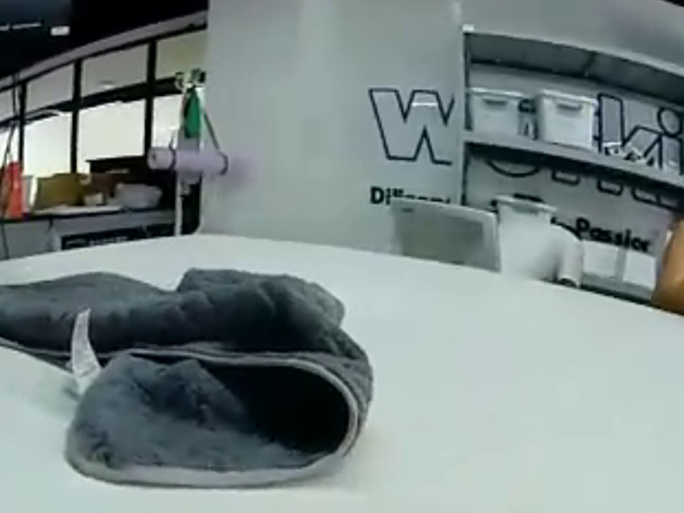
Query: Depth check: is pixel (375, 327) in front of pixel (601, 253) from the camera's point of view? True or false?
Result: True.
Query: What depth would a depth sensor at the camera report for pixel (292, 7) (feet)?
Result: Approx. 8.8 feet.
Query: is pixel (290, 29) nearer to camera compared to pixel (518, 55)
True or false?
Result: False.
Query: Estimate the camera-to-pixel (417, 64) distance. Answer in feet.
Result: Approx. 8.9 feet.
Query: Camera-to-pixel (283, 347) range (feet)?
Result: Approx. 0.9 feet.
